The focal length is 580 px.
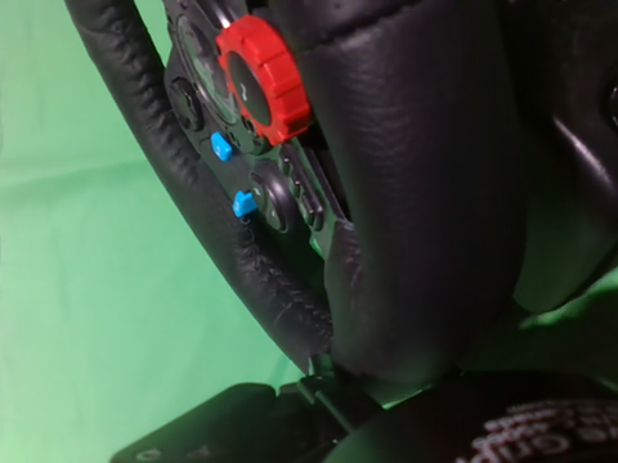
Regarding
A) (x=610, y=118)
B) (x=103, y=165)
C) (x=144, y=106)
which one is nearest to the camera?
(x=610, y=118)

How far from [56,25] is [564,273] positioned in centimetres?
41.4

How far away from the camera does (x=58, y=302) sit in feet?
1.338

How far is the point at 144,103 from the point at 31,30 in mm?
244

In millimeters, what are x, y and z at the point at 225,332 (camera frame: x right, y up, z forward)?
(-52, -64, 364)

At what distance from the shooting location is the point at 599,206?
5.13 inches

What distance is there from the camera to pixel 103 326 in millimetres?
394

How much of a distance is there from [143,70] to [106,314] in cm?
19.9

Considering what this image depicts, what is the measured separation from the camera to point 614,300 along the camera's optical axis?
0.980 feet

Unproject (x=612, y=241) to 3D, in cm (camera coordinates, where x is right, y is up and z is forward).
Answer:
(6.8, -0.2, 13.5)

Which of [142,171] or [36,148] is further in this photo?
[36,148]

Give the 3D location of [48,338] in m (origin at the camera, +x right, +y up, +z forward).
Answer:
(-0.186, -0.077, 0.408)

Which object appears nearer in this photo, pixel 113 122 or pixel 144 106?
pixel 144 106

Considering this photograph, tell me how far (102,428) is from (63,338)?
0.225 feet

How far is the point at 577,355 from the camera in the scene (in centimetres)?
30.1

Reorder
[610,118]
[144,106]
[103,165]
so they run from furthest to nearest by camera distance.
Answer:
1. [103,165]
2. [144,106]
3. [610,118]

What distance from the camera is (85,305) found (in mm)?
400

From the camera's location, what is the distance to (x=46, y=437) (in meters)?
0.400

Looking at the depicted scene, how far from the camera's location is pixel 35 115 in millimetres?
430

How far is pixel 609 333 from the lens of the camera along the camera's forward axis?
29.7 cm

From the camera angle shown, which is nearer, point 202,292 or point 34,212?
point 202,292

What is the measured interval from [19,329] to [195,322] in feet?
0.479

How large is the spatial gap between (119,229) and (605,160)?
1.088 ft
